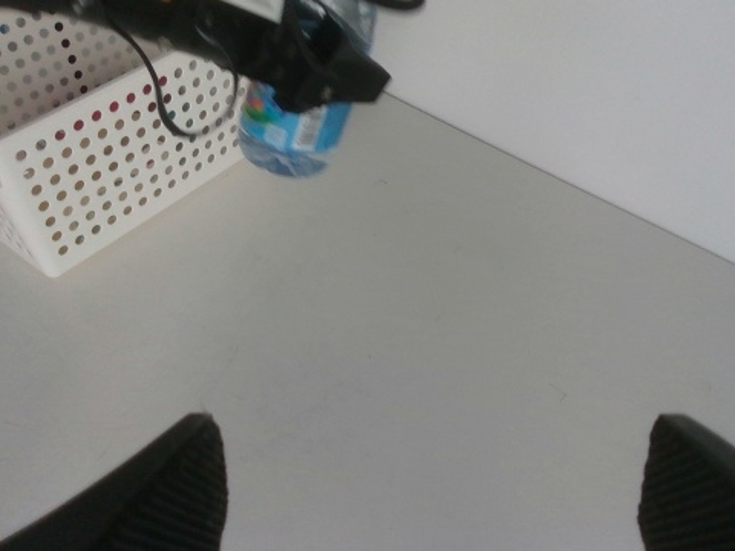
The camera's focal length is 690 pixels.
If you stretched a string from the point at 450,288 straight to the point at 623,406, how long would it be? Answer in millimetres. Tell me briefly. Roughly 163 mm.
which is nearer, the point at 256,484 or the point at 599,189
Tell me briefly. The point at 256,484 is nearer the lens.
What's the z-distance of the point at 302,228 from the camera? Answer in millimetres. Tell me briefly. The depth is 625 mm.
